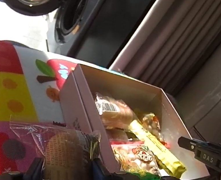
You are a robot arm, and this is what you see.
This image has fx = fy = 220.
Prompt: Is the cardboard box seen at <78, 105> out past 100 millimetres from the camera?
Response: Yes

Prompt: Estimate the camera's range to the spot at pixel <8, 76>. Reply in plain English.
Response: That's 303 millimetres.

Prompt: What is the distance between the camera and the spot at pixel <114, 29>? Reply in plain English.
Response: It's roughly 874 millimetres from the lens.

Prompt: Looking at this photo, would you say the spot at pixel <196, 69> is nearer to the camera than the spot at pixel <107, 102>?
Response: No

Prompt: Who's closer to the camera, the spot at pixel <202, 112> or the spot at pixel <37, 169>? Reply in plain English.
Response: Looks like the spot at pixel <37, 169>.

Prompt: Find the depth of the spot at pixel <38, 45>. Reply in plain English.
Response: 1485 millimetres.

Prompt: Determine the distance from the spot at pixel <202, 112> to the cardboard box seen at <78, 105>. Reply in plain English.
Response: I'd say 613 millimetres.

